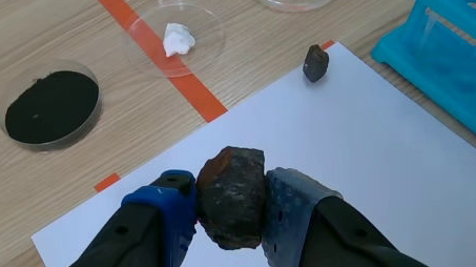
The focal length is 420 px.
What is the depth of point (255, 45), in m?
0.362
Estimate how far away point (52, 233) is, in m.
0.299
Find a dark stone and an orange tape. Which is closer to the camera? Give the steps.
Dark stone: at (231, 181), depth ≈ 13.8 cm
Orange tape: at (195, 93), depth ≈ 34.5 cm
Comparison: 13.8 < 34.5
Answer: dark stone
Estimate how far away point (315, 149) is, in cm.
30.8
